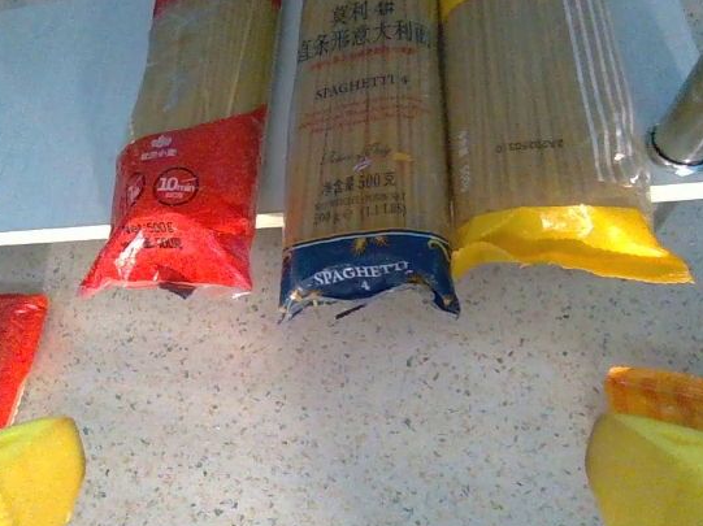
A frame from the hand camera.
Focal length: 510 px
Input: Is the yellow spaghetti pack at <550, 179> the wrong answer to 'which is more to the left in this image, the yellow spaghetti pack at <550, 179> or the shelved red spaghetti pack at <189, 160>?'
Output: yes
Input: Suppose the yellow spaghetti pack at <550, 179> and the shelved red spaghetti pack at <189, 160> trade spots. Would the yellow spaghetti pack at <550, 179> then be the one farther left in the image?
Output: yes
